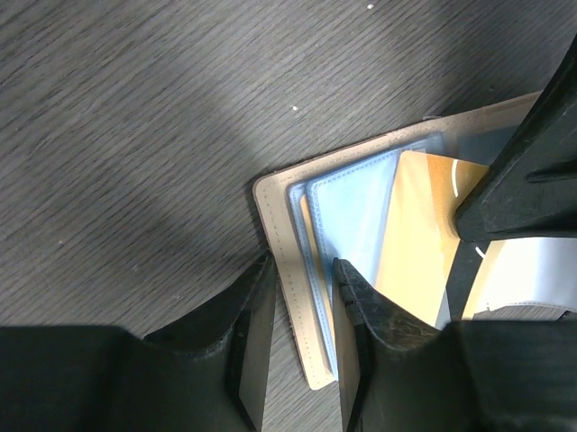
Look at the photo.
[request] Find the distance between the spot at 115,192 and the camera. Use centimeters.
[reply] The spot at 115,192 sits about 12.5 centimeters away.
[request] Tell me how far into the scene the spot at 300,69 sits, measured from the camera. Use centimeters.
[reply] That's 13.4 centimeters.
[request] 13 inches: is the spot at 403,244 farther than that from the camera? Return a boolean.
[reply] false
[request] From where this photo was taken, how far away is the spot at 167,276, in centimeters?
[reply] Around 14.0 centimeters.
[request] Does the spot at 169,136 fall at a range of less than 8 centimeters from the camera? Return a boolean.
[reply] false
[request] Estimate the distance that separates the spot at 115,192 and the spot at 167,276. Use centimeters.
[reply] Somewhere around 3.4 centimeters.
